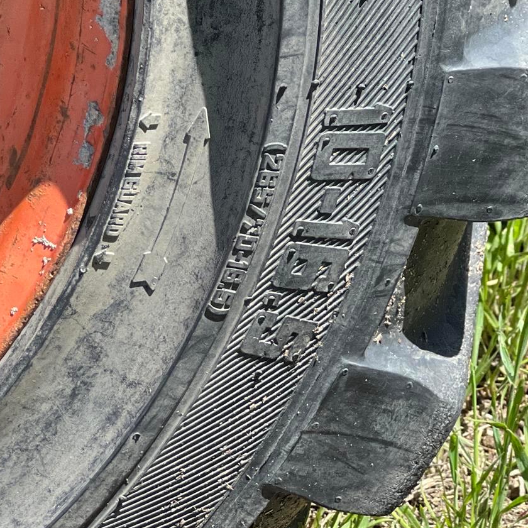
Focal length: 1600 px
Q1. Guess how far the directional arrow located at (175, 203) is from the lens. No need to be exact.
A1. about 622 mm

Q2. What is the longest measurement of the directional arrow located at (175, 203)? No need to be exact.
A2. about 74 mm

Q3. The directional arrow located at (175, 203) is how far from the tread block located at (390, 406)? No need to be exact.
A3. about 116 mm

